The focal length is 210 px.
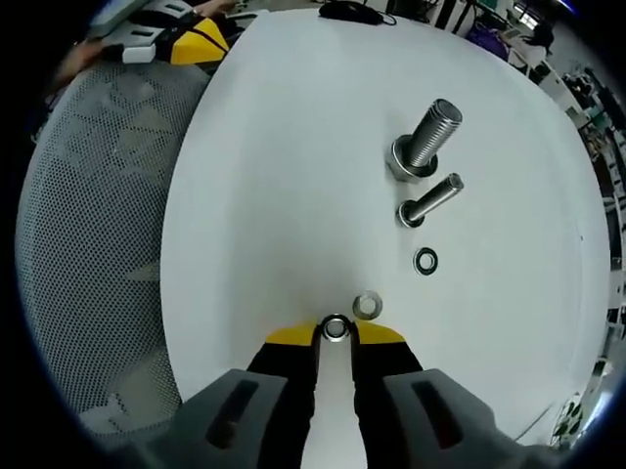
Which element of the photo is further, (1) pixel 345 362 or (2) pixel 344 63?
(2) pixel 344 63

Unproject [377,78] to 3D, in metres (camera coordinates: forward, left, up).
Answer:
(0.170, -0.055, 0.163)

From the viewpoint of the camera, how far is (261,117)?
15.5 cm

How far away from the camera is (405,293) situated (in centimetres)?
12.9

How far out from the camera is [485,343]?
0.393ft

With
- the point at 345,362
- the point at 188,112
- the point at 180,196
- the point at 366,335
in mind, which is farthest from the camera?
the point at 188,112

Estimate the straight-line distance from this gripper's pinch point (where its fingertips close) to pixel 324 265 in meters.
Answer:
0.04

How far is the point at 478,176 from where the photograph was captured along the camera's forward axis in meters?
0.15

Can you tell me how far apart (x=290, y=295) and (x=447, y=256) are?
0.379 ft

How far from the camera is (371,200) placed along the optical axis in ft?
0.46

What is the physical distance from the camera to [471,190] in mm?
147

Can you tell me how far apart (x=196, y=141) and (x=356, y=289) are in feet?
0.61

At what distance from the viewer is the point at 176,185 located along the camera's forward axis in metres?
0.14

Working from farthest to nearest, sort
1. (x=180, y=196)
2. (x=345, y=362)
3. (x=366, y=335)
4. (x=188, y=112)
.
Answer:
(x=188, y=112) > (x=180, y=196) > (x=345, y=362) > (x=366, y=335)

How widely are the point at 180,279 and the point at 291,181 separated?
0.374 feet

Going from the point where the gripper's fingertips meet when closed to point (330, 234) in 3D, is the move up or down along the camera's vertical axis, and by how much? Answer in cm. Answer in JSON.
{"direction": "up", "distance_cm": 5.4}

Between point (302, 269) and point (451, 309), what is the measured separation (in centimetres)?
11.4

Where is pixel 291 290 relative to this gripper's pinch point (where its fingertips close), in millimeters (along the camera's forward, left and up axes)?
(0, 33, 18)

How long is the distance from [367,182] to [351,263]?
2.32 inches

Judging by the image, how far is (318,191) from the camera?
0.464 feet

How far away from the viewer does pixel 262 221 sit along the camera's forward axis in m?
0.14

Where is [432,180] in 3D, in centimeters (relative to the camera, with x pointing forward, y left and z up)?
(14.6, -8.6, 4.1)

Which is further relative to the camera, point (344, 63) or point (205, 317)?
point (344, 63)

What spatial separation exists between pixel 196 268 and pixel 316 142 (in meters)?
0.13

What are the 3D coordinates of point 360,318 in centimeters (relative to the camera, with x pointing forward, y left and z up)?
(12.5, -2.3, -5.6)

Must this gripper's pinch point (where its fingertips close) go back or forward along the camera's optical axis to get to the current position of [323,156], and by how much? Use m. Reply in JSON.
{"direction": "forward", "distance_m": 0.020}

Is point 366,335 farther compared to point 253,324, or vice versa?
point 253,324
